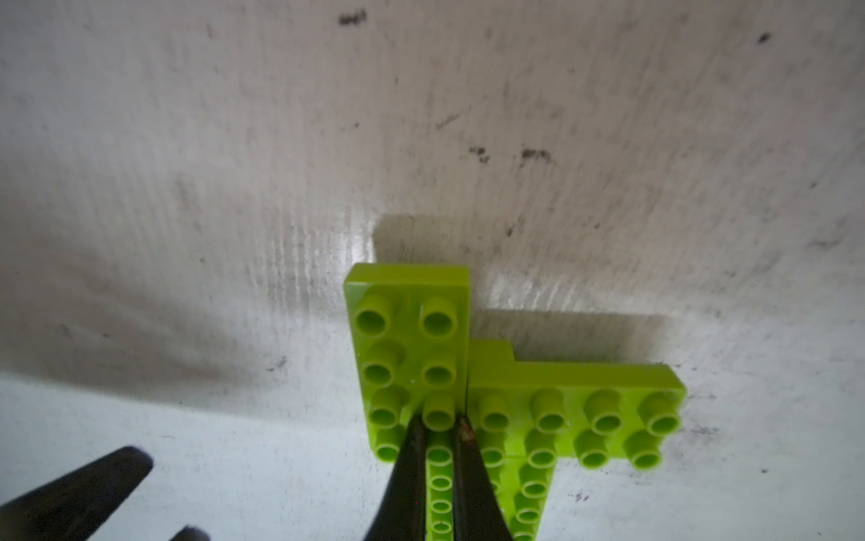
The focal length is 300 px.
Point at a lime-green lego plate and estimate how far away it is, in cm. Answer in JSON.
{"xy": [590, 412], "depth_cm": 9.1}
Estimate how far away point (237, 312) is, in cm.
10.1
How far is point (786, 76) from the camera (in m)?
0.073
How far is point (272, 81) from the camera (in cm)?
7.3
